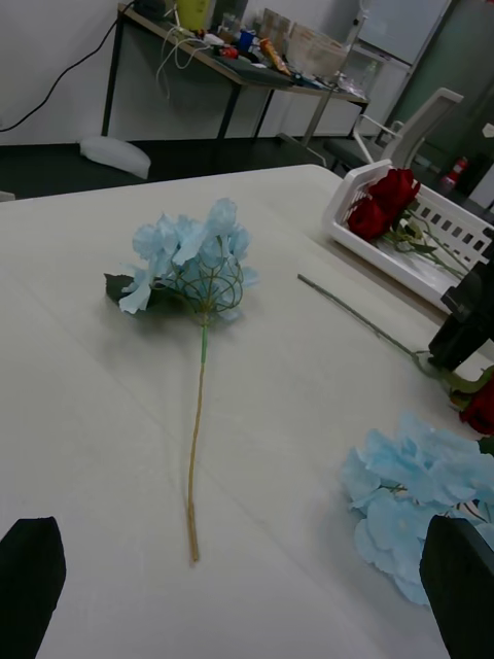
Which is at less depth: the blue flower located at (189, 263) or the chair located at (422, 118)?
blue flower

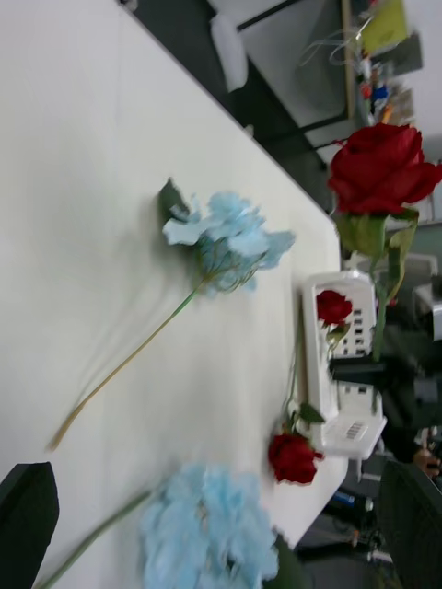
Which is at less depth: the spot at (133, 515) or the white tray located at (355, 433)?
spot at (133, 515)

